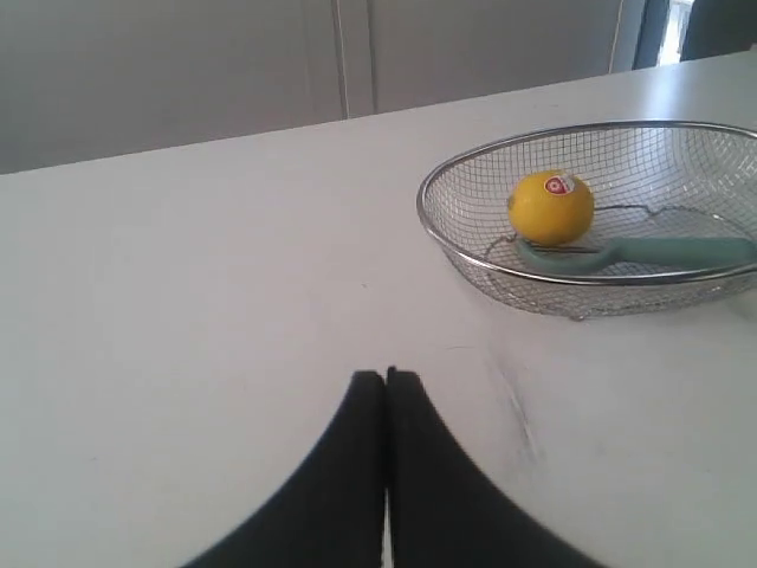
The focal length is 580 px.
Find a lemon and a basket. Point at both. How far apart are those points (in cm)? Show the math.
Lemon: at (550, 204), depth ≈ 42.1 cm
Basket: at (666, 178), depth ≈ 48.2 cm
Difference across the image ≈ 11.5 cm
Depth difference = 48.2 - 42.1 = 6.1 cm
Total distance = sqrt(difference across the image^2 + depth difference^2) = sqrt(11.5^2 + 6.1^2) = 13.0 cm
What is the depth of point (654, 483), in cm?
28.3
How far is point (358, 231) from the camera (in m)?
0.513
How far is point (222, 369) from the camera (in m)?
0.373
